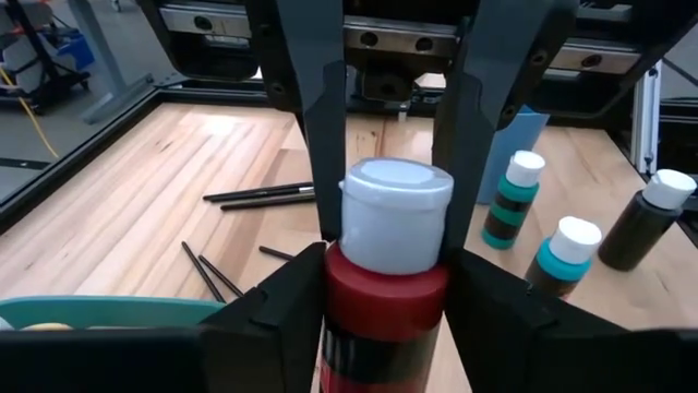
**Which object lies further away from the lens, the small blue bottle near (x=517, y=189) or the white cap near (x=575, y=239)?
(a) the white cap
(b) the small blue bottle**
b

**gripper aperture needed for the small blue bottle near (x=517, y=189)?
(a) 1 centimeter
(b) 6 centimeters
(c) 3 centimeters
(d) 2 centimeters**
c

